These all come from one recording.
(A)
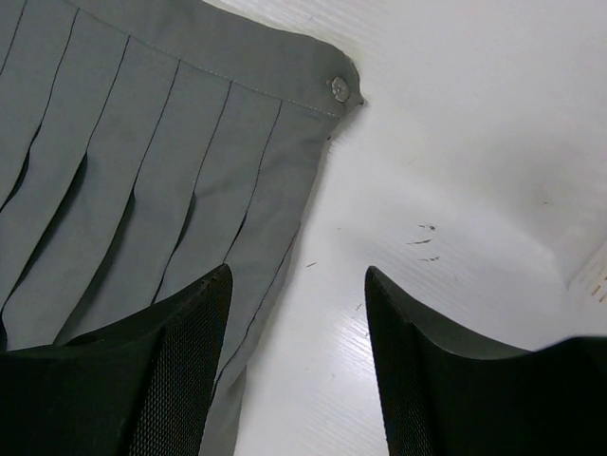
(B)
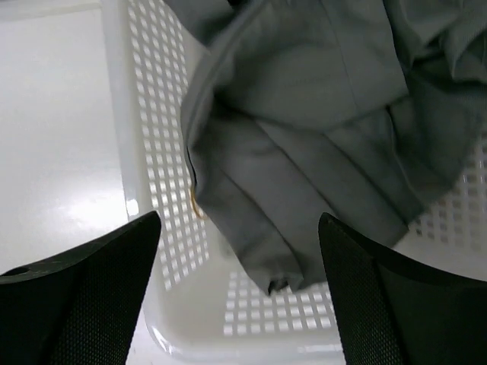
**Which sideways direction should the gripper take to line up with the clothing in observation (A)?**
Left.

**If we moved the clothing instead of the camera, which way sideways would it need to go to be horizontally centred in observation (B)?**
Left.

